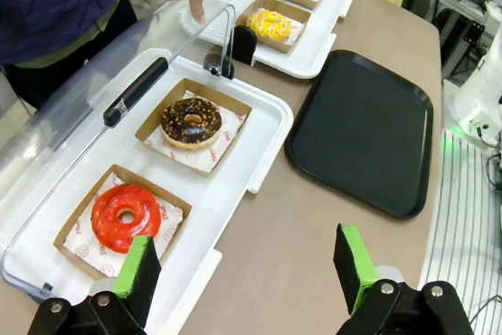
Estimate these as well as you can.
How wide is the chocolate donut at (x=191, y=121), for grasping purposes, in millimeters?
93 mm
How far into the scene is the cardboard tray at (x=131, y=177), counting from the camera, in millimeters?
445 mm
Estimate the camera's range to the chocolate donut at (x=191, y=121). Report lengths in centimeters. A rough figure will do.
50 cm
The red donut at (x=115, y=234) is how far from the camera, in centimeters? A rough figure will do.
39 cm
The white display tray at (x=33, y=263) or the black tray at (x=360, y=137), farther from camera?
The black tray
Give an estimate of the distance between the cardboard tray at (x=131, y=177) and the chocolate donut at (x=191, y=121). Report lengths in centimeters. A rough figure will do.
13 cm
